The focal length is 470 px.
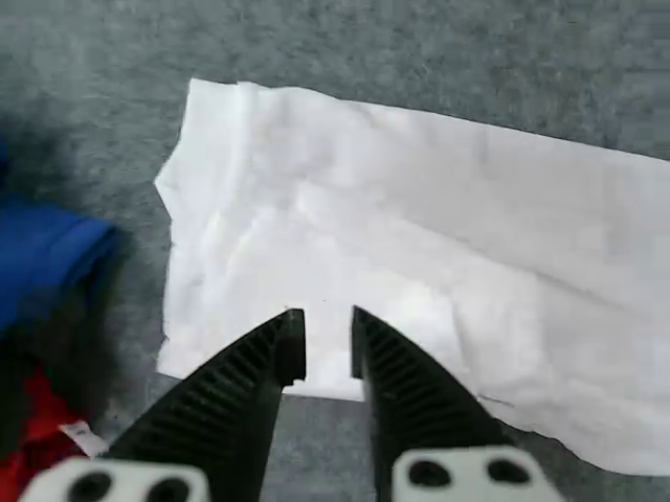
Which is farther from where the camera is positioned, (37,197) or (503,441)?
(37,197)

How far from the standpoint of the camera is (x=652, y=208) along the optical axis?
0.212 metres

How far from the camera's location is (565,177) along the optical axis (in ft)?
0.688

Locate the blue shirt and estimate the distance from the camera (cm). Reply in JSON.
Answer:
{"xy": [43, 263], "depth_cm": 15.9}

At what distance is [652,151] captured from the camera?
211mm

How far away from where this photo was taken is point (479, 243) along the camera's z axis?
210mm

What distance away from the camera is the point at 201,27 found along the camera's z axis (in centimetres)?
20.3

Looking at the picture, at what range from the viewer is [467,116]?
20.7cm

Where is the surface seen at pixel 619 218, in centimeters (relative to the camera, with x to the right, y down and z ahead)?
(13.0, -1.2, 21.1)

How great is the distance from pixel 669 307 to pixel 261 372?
202 millimetres

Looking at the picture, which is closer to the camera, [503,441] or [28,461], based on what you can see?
[503,441]

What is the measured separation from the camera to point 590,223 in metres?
0.211

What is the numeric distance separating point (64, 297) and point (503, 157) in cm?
18.2

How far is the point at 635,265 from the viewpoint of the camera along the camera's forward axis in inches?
8.38

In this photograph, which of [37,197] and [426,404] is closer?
[426,404]

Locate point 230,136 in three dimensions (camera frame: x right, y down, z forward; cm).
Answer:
(-4.0, -4.7, 20.4)

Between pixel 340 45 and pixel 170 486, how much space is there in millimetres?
183

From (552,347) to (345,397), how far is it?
9.4cm
